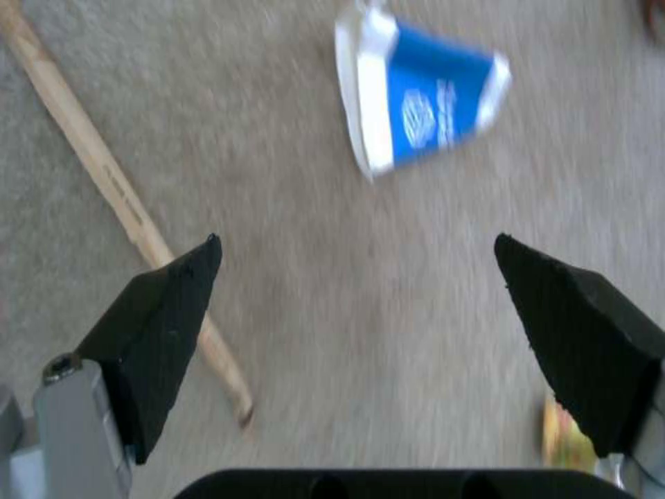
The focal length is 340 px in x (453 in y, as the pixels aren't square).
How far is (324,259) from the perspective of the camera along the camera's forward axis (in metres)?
0.251

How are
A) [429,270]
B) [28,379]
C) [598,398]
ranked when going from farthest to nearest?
[429,270], [28,379], [598,398]

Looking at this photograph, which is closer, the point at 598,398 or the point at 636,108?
the point at 598,398

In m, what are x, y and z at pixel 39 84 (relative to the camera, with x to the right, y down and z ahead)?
(-0.189, -0.079, 0.213)

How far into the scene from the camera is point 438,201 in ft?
0.925

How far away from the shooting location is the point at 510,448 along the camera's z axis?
0.274m

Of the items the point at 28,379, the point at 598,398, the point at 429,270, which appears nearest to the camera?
the point at 598,398

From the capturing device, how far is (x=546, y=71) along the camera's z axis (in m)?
0.331

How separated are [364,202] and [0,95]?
24.3 cm

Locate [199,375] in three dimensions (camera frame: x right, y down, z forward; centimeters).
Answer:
(-8.8, 6.3, 22.1)

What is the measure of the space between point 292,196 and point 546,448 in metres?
0.269

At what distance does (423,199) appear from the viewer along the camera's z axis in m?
0.278

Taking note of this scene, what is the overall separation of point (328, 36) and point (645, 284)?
1.184 ft

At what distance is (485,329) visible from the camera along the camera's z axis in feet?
0.919

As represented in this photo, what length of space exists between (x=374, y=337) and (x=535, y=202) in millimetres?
185

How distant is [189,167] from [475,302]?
0.237 metres

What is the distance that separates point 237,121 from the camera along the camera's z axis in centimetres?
24.5

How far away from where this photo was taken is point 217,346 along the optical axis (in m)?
0.226

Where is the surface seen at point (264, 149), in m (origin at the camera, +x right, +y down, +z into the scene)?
(-0.051, -0.055, 0.248)

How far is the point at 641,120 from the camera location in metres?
0.361

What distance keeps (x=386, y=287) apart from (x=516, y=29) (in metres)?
0.239

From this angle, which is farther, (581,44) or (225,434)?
(581,44)
